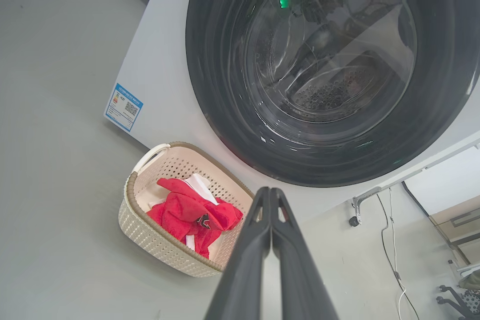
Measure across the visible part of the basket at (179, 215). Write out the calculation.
Real span ≈ 23.6 cm
Opposite edges: (158, 258), (209, 156)
Apparent span = √((209 − 158)² + (258 − 156)²) = 114 px
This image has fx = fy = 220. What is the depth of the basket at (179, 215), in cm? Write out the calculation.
Distance from the camera = focal length × real span ÷ apparent span = 220 × 23.6 ÷ 114 = 45.5 cm
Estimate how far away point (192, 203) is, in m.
0.45
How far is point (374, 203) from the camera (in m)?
1.81
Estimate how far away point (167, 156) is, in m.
0.47
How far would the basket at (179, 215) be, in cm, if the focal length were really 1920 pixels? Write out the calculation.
Distance from the camera = focal length × real span ÷ apparent span = 1920 × 23.6 ÷ 114 = 397.5 cm
